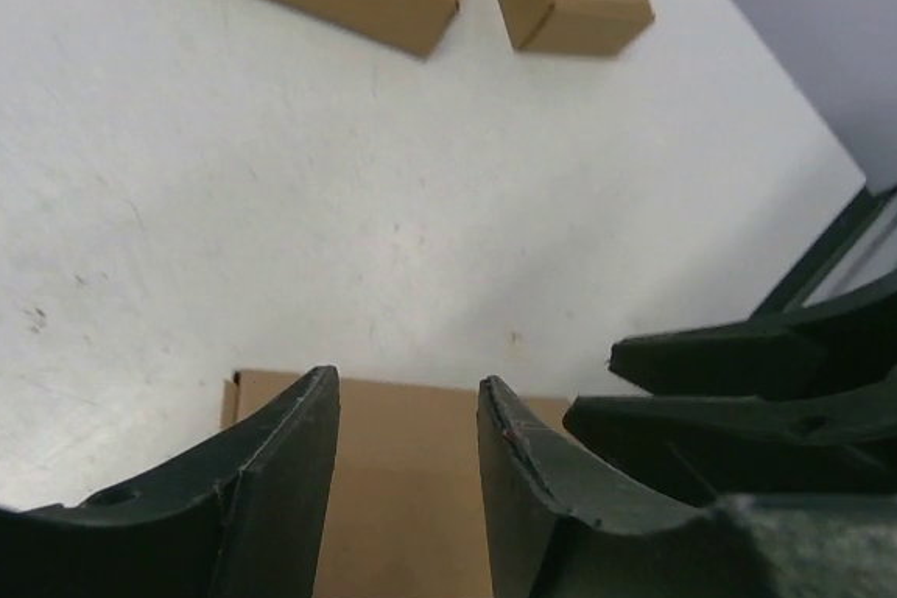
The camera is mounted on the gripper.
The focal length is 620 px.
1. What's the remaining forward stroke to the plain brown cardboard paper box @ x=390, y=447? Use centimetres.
Roughly 5.8 cm.
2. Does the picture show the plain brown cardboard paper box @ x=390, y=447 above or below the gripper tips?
Below.
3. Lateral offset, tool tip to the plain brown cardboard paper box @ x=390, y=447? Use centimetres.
Left: 1.4 cm.
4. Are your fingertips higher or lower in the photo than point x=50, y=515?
Higher.
